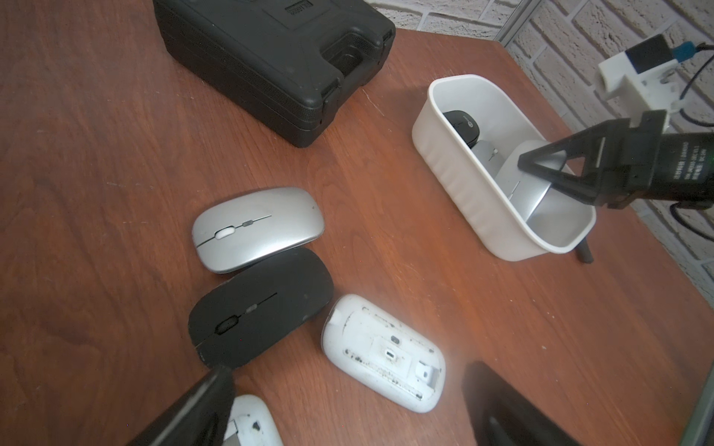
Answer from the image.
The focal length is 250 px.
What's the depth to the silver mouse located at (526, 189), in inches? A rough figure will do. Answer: 13 in
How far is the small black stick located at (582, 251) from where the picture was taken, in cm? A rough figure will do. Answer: 37 cm
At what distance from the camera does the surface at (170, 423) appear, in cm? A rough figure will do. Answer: 7 cm
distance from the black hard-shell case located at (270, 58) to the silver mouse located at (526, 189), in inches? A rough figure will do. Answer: 13 in
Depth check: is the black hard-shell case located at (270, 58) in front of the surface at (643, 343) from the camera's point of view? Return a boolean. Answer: True
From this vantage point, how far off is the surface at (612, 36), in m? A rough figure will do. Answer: 0.50 m
